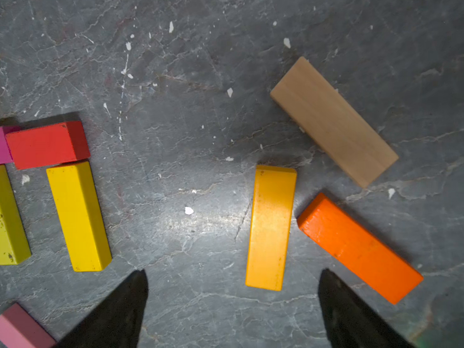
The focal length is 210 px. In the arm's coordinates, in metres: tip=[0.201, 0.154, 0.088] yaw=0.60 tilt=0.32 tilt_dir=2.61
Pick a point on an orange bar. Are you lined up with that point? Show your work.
Orange bar: pixel (360, 249)
Where the gripper would land: (252, 216)
Gap right in the image ≈ 0.079 m
Gap up in the image ≈ -0.020 m
Image right, in the arm's axes = (cos(yaw), sin(yaw)) = (cos(0.60), sin(0.60)) = (0.825, 0.565)
Image up, in the arm's axes = (-sin(yaw), cos(yaw)) = (-0.565, 0.825)
Move = gap right · image right + gap up · image up = 0.079 · (0.825, 0.565) + (-0.020) · (-0.565, 0.825) = (0.076, 0.028) m
Target = tip + move = (0.201, 0.154) + (0.076, 0.028) = (0.277, 0.182) m
Distance to move = √(0.076² + 0.028²) = 0.081 m
Lined up (within 0.02 m)? 0.081 ≥ 0.02, so no
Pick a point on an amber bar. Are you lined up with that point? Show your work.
Amber bar: pixel (271, 228)
Where the gripper would land: (252, 216)
Gap right in the image ≈ 0.014 m
Gap up in the image ≈ -0.008 m
Image right, in the arm's axes = (cos(yaw), sin(yaw)) = (cos(0.60), sin(0.60)) = (0.825, 0.565)
Image up, in the arm's axes = (-sin(yaw), cos(yaw)) = (-0.565, 0.825)
Move = gap right · image right + gap up · image up = 0.014 · (0.825, 0.565) + (-0.008) · (-0.565, 0.825) = (0.016, 0.001) m
Target = tip + move = (0.201, 0.154) + (0.016, 0.001) = (0.217, 0.155) m
Distance to move = √(0.016² + 0.001²) = 0.016 m
Lined up (within 0.02 m)? 0.016 < 0.02, so yes
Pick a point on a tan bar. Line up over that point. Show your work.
Tan bar: pixel (334, 123)
Where the gripper would land: (252, 216)
Gap right in the image ≈ 0.053 m
Gap up in the image ≈ 0.064 m
Image right, in the arm's axes = (cos(yaw), sin(yaw)) = (cos(0.60), sin(0.60)) = (0.825, 0.565)
Image up, in the arm's axes = (-sin(yaw), cos(yaw)) = (-0.565, 0.825)
Move = gap right · image right + gap up · image up = 0.053 · (0.825, 0.565) + 0.064 · (-0.565, 0.825) = (0.008, 0.083) m
Target = tip + move = (0.201, 0.154) + (0.008, 0.083) = (0.209, 0.237) m
Distance to move = √(0.008² + 0.083²) = 0.083 m
Lined up to begin with (within 0.02 m)? 0.083 ≥ 0.02, so no
